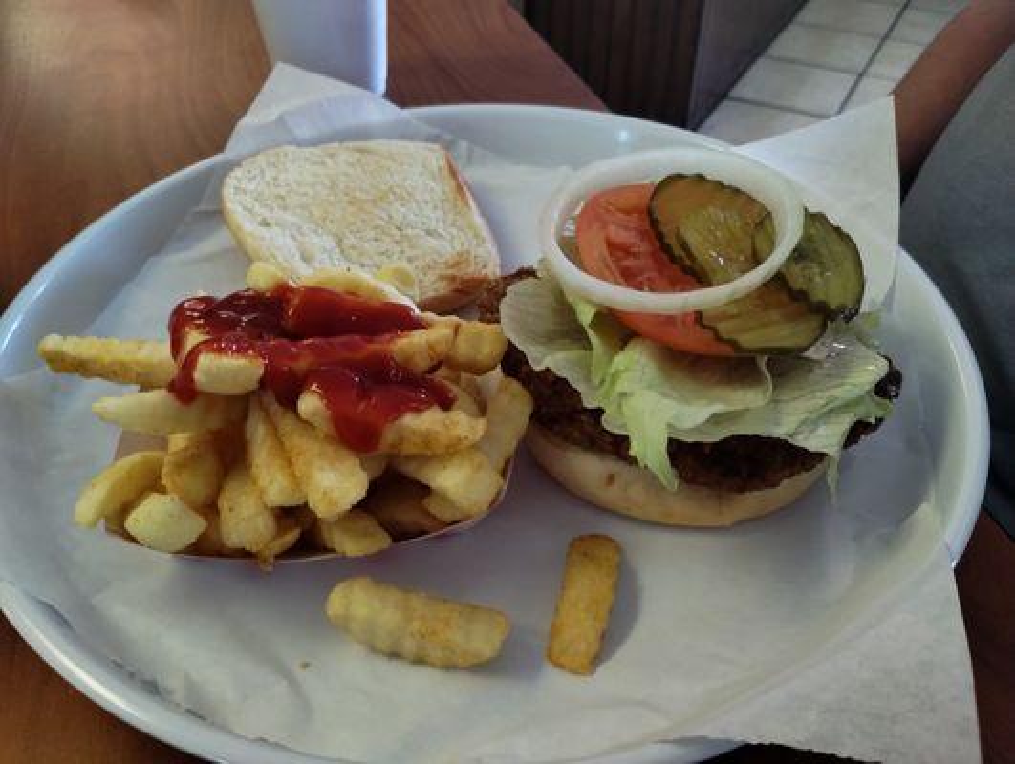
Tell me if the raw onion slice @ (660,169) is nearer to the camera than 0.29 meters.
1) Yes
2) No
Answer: 2
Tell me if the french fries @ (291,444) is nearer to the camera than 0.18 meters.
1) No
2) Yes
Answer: 1
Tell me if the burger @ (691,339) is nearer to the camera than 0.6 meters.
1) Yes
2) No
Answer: 1
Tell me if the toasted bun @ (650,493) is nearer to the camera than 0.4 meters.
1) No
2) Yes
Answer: 1
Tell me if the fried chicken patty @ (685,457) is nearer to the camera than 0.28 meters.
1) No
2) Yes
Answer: 1
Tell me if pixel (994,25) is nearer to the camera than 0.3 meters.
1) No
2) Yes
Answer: 1
